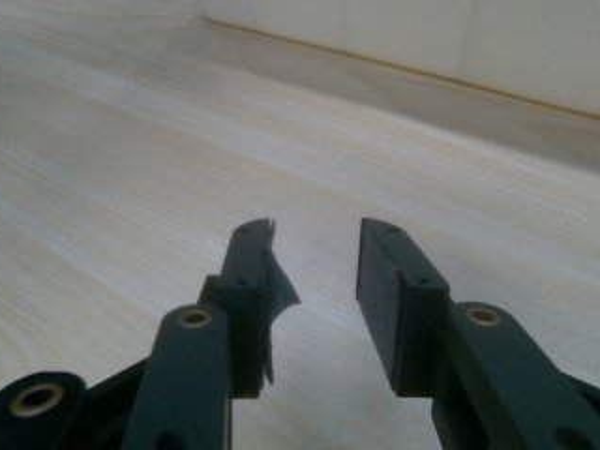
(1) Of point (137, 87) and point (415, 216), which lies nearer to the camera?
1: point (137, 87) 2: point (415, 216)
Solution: 2
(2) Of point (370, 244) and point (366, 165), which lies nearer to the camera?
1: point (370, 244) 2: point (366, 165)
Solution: 1
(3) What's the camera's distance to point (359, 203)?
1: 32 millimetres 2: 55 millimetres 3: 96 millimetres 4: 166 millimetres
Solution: 4
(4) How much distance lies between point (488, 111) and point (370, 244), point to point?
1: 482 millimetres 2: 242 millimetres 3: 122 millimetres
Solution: 3
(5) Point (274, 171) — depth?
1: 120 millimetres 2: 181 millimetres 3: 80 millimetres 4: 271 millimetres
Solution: 2
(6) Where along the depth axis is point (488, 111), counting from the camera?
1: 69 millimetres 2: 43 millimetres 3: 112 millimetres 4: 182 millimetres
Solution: 4
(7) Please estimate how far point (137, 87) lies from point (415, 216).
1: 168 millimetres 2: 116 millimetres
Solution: 1
